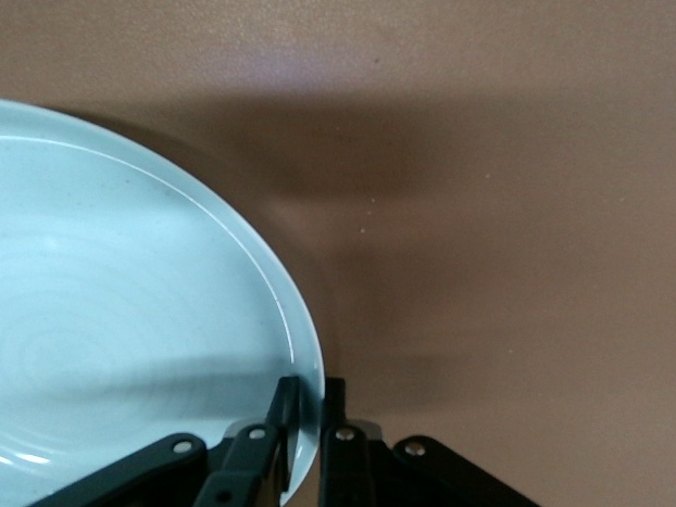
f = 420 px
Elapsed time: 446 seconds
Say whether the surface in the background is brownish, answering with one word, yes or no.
Yes
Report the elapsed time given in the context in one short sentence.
The elapsed time is 446 seconds.
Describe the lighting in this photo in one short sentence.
The lighting is somewhat dim, with soft shadows falling across the surface.
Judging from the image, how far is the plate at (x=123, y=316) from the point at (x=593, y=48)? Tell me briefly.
Around 6.6 inches.
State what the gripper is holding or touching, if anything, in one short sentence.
The gripper has the rim of a pale blue plate between its fingers.
